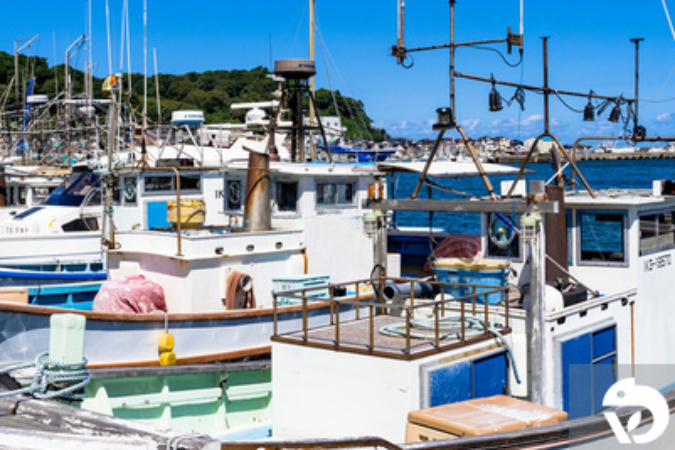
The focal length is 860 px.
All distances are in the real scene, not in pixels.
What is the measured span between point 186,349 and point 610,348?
6551 mm

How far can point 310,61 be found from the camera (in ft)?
57.0

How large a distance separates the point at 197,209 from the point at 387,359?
10007mm

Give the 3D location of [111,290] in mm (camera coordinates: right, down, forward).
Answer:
(-3675, 1064, 13893)

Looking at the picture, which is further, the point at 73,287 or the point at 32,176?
the point at 32,176

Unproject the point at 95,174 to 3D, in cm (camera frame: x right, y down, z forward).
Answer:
(-596, -124, 2077)

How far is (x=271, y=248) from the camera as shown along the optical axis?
15.3 metres

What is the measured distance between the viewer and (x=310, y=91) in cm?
1933

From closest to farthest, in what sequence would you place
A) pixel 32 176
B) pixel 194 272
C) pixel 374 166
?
pixel 194 272 < pixel 374 166 < pixel 32 176

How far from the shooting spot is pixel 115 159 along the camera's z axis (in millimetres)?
19361

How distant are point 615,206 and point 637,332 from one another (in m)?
1.73

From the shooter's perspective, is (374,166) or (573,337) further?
(374,166)

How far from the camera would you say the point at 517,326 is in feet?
32.9

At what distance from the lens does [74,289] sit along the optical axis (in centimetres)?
1510

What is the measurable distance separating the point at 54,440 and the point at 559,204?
20.8 ft

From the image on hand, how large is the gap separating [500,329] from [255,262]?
631 cm

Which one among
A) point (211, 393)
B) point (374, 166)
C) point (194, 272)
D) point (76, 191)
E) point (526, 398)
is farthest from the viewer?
point (76, 191)

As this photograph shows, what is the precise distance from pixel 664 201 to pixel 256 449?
24.5 ft

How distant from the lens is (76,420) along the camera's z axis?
24.3 feet

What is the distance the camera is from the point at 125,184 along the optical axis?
18.2 m

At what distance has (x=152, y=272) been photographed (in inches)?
597

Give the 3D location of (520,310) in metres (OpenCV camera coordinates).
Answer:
(2.13, 0.99, 10.17)

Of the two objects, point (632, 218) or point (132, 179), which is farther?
point (132, 179)
